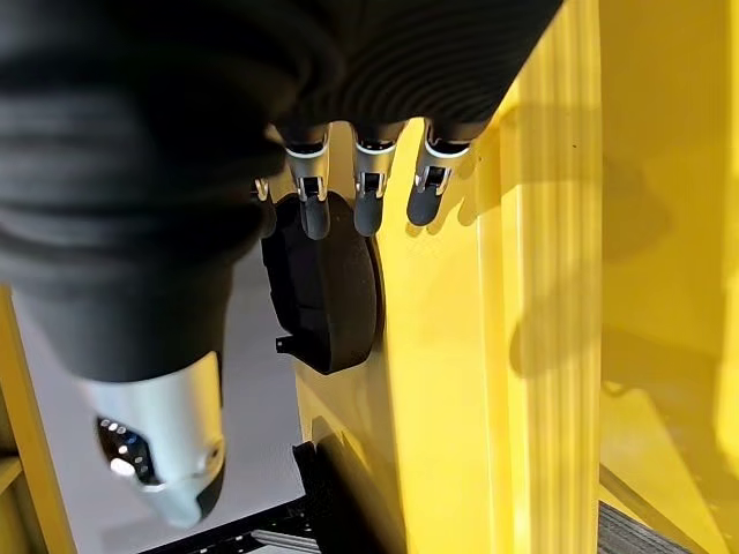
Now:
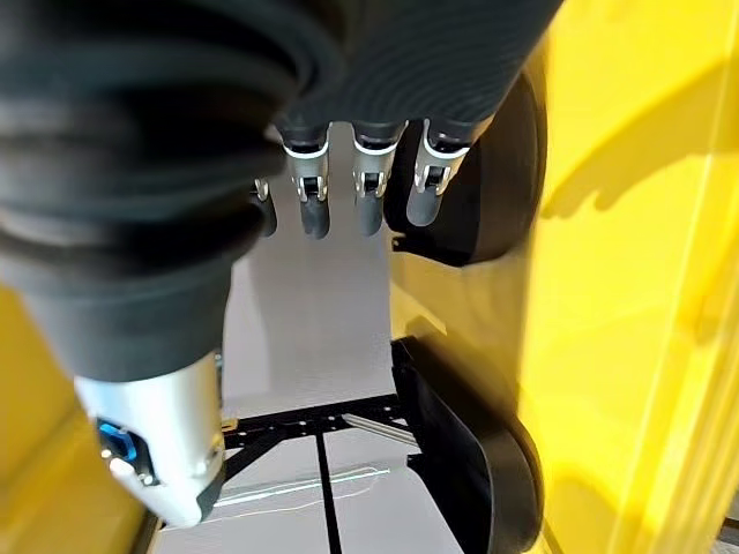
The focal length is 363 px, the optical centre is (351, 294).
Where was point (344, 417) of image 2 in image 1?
[253, 534]
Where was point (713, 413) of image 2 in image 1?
[549, 500]
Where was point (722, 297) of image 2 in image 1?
[522, 386]
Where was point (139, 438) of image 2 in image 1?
on the gripper
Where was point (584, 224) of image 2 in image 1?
[419, 319]
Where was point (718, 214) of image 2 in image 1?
[501, 311]
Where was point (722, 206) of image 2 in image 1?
[502, 304]
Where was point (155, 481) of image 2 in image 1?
on the gripper
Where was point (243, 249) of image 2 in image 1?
on the gripper
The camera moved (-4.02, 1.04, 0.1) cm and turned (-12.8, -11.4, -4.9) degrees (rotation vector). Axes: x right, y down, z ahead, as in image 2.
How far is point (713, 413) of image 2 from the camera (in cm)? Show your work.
In image 1: (549, 500)
Lens distortion: small
With the camera's turn undone = (549, 500) rotated by (12.8, 11.4, 4.9) degrees = (610, 441)
Disparity in x = 610 - 713 = -103 px
Pixels from centre = 610 - 351 = 259 px
Depth = (focal length * move right - pixels from centre * move ahead) / disparity = (363 * (-4.02) - 259 * 0.1) / (-103) = (-1459.26 - 25.9) / (-103) = -1485.16 / (-103) = 14.4 cm
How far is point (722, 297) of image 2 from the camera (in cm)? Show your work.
In image 1: (522, 386)
Lens distortion: small
With the camera's turn undone = (522, 386) rotated by (12.8, 11.4, 4.9) degrees = (606, 327)
Disparity in x = 606 - 722 = -116 px
Pixels from centre = 606 - 351 = 255 px
Depth = (focal length * move right - pixels from centre * move ahead) / disparity = (363 * (-4.02) - 255 * 0.1) / (-116) = (-1459.26 - 25.5) / (-116) = -1484.76 / (-116) = 12.8 cm
